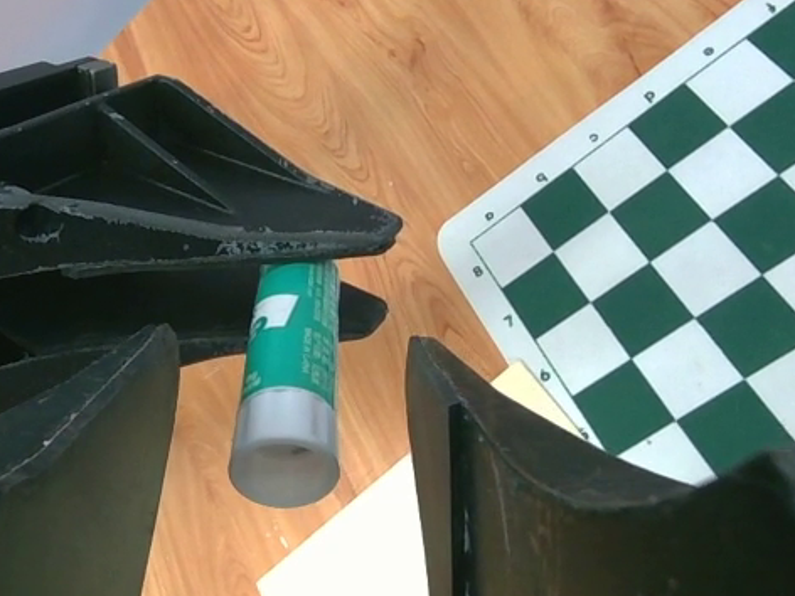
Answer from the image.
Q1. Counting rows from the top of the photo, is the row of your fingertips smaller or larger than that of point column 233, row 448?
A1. Smaller

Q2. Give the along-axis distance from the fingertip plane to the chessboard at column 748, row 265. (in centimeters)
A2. ~14.4 centimetres

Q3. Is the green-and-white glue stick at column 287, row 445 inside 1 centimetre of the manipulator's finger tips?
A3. No

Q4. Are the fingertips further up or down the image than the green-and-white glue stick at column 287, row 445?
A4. Up

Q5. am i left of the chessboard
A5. Yes

